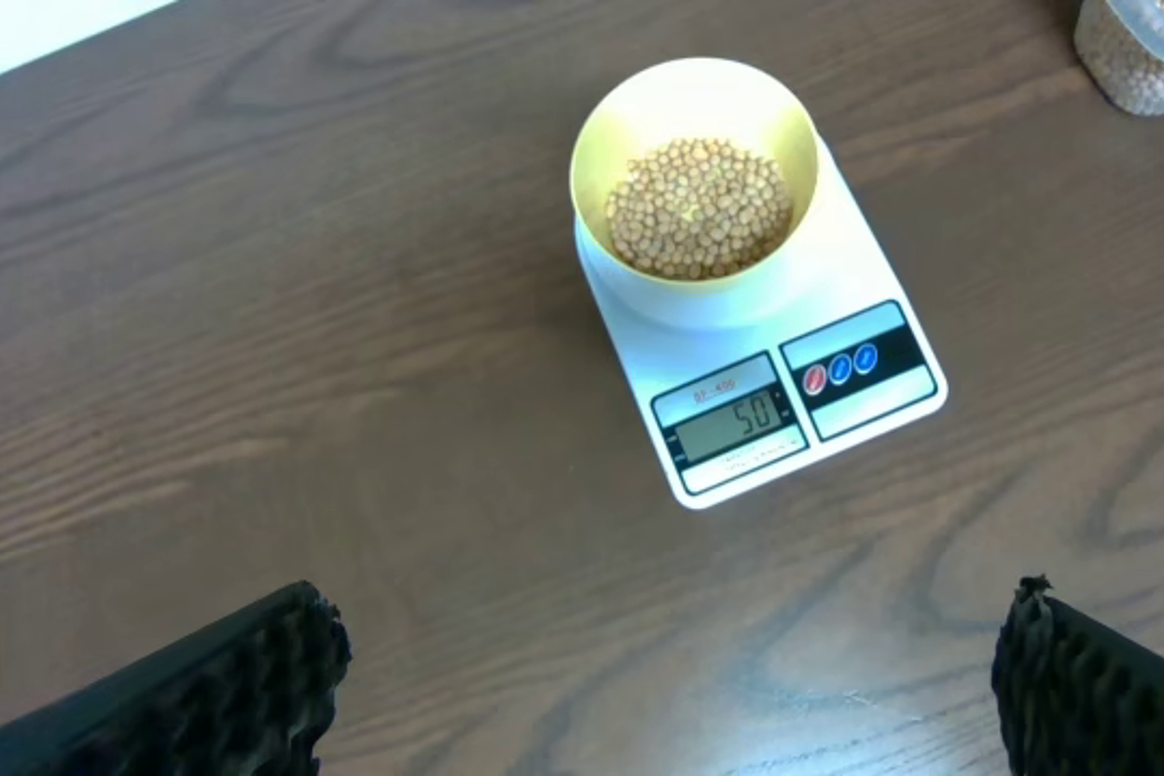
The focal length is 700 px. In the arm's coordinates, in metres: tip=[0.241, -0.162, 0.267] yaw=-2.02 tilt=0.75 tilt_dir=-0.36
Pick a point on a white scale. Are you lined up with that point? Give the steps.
White scale: at (768, 391)
Going straight down, the gripper lands at: (715, 608)
Error right in the image ≈ 0.029 m
Error up in the image ≈ 0.107 m
Image right, in the arm's axes = (cos(yaw), sin(yaw)) = (cos(-2.02), sin(-2.02)) = (-0.434, -0.901)
Image up, in the arm's axes = (-sin(yaw), cos(yaw)) = (0.901, -0.434)
Move = error right · image right + error up · image up = 0.029 · (-0.434, -0.901) + 0.107 · (0.901, -0.434) = (0.084, -0.073) m
Target = tip + move = (0.241, -0.162) + (0.084, -0.073) = (0.325, -0.235) m
Distance to move = √(0.084² + (-0.073)²) = 0.111 m
Lined up (within 0.02 m)? 0.111 ≥ 0.02, so no
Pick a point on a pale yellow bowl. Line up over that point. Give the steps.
Pale yellow bowl: at (693, 98)
Going straight down, the gripper lands at: (715, 608)
Error right in the image ≈ -0.008 m
Error up in the image ≈ 0.248 m
Image right, in the arm's axes = (cos(yaw), sin(yaw)) = (cos(-2.02), sin(-2.02)) = (-0.434, -0.901)
Image up, in the arm's axes = (-sin(yaw), cos(yaw)) = (0.901, -0.434)
Move = error right · image right + error up · image up = -0.008 · (-0.434, -0.901) + 0.248 · (0.901, -0.434) = (0.227, -0.100) m
Target = tip + move = (0.241, -0.162) + (0.227, -0.100) = (0.468, -0.262) m
Distance to move = √(0.227² + (-0.100)²) = 0.248 m
Lined up to begin with (within 0.02 m)? 0.248 ≥ 0.02, so no
